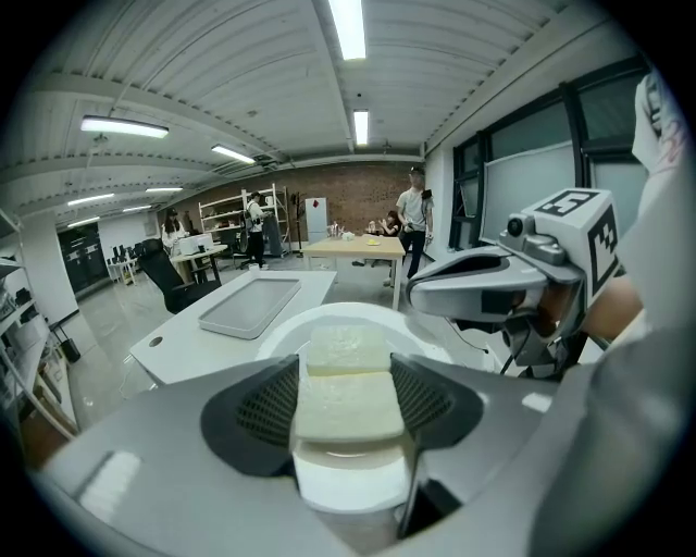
Is the grey tray at [252, 306] out past 1ft from the camera?
=> Yep.
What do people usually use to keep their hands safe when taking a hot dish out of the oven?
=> Oven mitts
I want to know how far point [474, 342] is from the camera. (Unit: feet) Reply in plain English.
=> It's roughly 3.8ft from the lens.
So how far away from us is point [373, 254] in this picture? (Unit: feet) Reply in plain English.
=> 4.4ft, roughly.
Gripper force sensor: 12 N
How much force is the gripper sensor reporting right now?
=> The gripper force sensor reads 12 N.
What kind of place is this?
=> It looks like a large indoor workspace with desks, shelves and a brick wall at the back.
3ft: is point [214, 298] farther than that from the camera?
=> Nope.
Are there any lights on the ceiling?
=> Yes, several long lights are lit on the ceiling.
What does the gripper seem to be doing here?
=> Handling pale, bread-like slices
